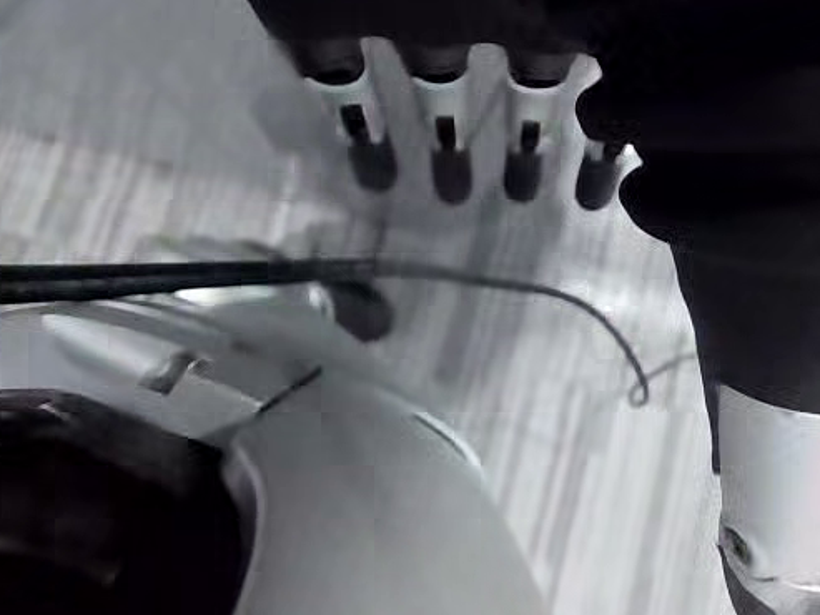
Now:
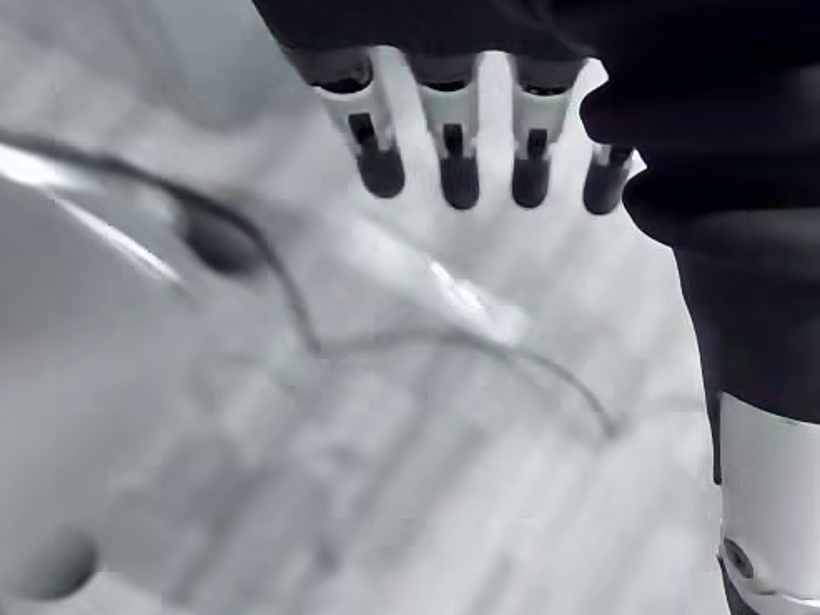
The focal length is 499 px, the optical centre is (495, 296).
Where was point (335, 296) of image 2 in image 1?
[549, 340]
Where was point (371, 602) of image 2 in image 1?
[659, 587]
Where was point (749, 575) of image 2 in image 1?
on the gripper
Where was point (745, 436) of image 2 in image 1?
on the gripper
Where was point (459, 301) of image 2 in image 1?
[651, 307]
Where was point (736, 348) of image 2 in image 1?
on the gripper
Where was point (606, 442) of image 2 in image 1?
hidden
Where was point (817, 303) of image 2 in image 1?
on the gripper
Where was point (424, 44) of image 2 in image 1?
on the gripper
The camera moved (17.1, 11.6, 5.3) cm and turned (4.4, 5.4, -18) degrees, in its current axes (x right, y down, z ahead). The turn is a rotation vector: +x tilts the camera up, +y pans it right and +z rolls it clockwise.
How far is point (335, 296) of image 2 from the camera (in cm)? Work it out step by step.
Match in image 1: (549, 340)
Lens distortion: small
With the camera's turn undone = (549, 340) rotated by (-4.4, -5.4, 18) degrees = (481, 385)
Disparity in x = 481 - 335 = 146 px
Pixels from centre = 481 - 495 = -14 px
Depth = (focal length * move right - pixels from centre * move ahead) / disparity = (499 * 17.1 - (-14) * 5.3) / 146 = (8532.9 - (-74.2)) / 146 = 8607.1 / 146 = 59.0 cm
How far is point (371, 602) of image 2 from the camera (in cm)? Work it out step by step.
Match in image 1: (659, 587)
Lens distortion: small
With the camera's turn undone = (659, 587) rotated by (-4.4, -5.4, 18) degrees = (510, 666)
Disparity in x = 510 - 371 = 139 px
Pixels from centre = 510 - 495 = 15 px
Depth = (focal length * move right - pixels from centre * move ahead) / disparity = (499 * 17.1 - 15 * 5.3) / 139 = (8532.9 - 79.5) / 139 = 8453.4 / 139 = 60.8 cm
